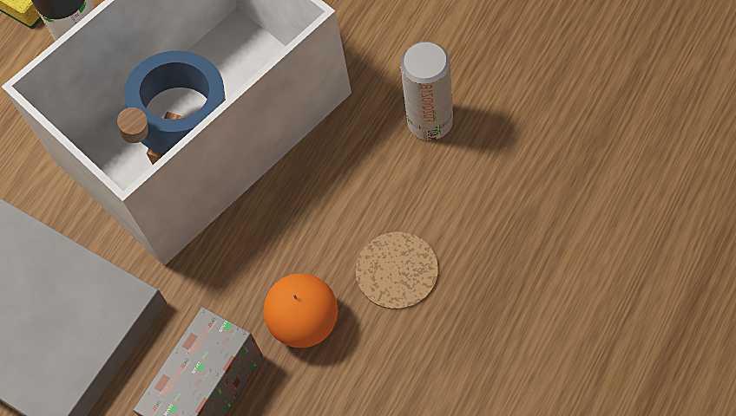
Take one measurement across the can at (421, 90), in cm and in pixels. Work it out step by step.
True size ≈ 5.1 cm
Endpoints: (403, 92), (450, 89)
Apparent size = √((450 - 403)² + (92 - 89)²) = 47 px
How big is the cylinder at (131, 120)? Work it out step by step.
True size ≈ 3.7 cm
Endpoints: (130, 107), (134, 142)
Apparent size = √((134 - 130)² + (142 - 107)²) = 35 px
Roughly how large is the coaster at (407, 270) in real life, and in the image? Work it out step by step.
True size ≈ 8.9 cm
Endpoints: (356, 270), (437, 270)
Apparent size = 437 - 356 = 81 px
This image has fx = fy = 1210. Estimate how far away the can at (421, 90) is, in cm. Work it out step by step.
Distance = focal length · true size / apparent size = 1210 · 5.1 / 47 = 131.3 cm
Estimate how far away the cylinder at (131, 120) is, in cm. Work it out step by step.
Distance = focal length · true size / apparent size = 1210 · 3.7 / 35 = 127.9 cm
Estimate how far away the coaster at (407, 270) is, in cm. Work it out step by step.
Distance = focal length · true size / apparent size = 1210 · 8.9 / 81 = 133.0 cm
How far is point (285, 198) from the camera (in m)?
1.38
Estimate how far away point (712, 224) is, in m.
1.32
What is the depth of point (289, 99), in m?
1.32
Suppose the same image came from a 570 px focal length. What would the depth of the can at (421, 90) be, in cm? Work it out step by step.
Distance = focal length · true size / apparent size = 570 · 5.1 / 47 = 61.9 cm
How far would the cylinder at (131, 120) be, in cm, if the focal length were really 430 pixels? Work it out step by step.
Distance = focal length · true size / apparent size = 430 · 3.7 / 35 = 45.5 cm
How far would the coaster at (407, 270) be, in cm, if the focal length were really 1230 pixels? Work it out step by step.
Distance = focal length · true size / apparent size = 1230 · 8.9 / 81 = 135.1 cm
